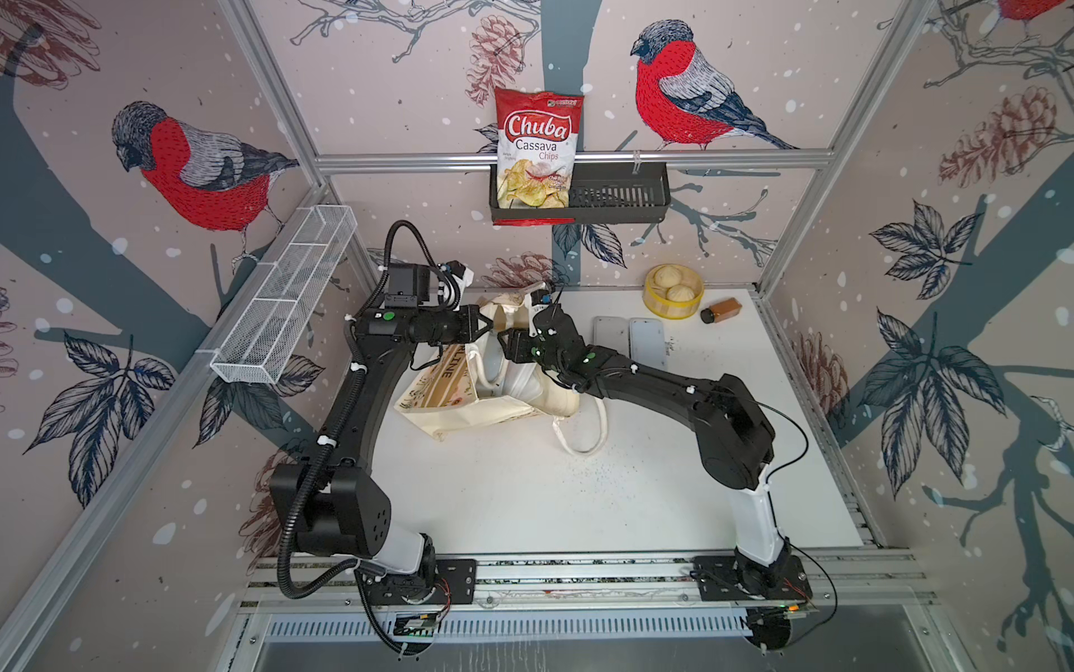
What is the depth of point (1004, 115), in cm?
59.1
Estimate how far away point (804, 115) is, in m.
0.897
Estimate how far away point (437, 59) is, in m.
0.817
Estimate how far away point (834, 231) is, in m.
0.983
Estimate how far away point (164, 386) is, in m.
0.602
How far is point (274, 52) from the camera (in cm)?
78.9
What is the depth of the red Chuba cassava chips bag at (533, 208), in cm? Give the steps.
Actual size ≈ 15.7 cm
Opposite edges: (498, 208), (568, 208)
Size in the image = 568 − 498 = 70 px
Focal length ≈ 410 px
Depth = focal length × actual size / size in the image = 410 × 15.7 / 70 = 92.0 cm
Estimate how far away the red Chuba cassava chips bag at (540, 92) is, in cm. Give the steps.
Actual size ≈ 18.4 cm
Opposite edges: (495, 87), (584, 96)
Size in the image = √((584 − 495)² + (96 − 87)²) = 89 px
Depth = focal length × actual size / size in the image = 410 × 18.4 / 89 = 84.8 cm
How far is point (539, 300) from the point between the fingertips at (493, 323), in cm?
10.1
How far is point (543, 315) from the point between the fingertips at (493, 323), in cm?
12.5
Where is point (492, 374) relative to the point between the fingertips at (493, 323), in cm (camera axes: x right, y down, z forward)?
-1.4, 11.1, 8.6
